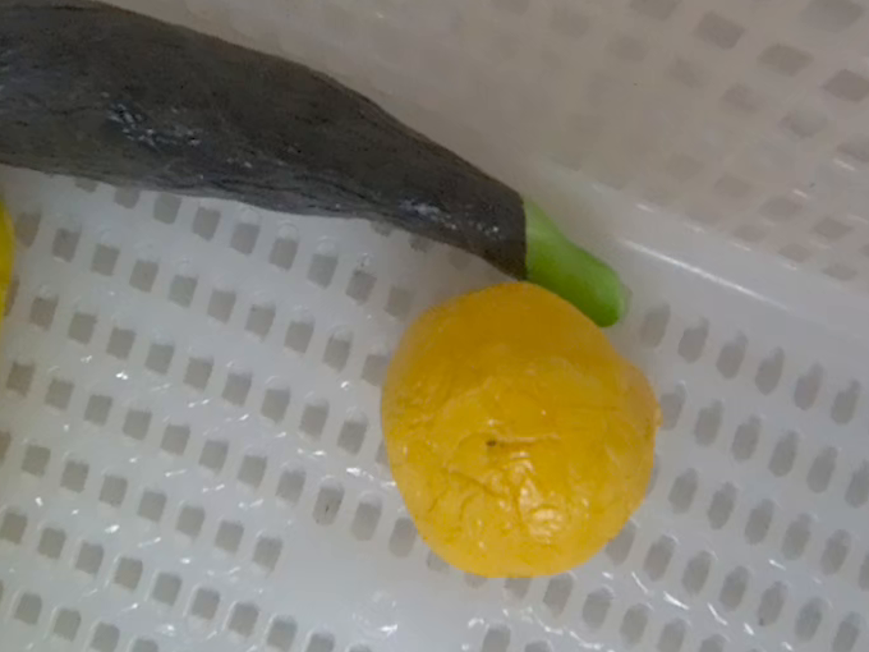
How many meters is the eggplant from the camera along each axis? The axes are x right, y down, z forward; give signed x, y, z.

(-0.057, -0.033, 0.166)

